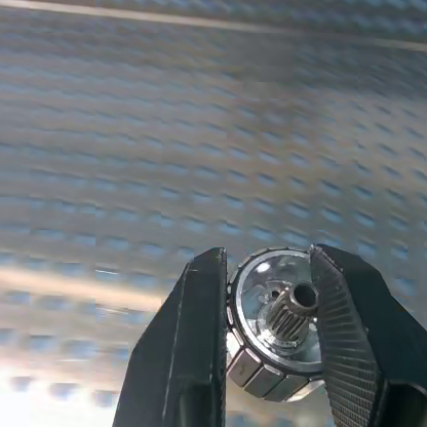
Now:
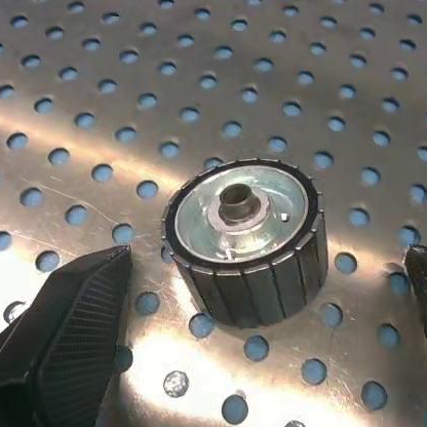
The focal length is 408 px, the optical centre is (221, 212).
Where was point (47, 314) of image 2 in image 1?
on the gripper
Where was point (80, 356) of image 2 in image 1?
on the gripper
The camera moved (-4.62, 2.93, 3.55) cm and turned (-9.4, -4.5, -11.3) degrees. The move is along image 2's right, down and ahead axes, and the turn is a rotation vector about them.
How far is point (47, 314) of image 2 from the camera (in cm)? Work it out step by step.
Same point in image 1: it moves with the camera, so can't triangulate
Estimated depth: about 6.8 cm
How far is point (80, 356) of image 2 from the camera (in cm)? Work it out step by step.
Same point in image 1: it moves with the camera, so can't triangulate
Estimated depth: about 7.2 cm
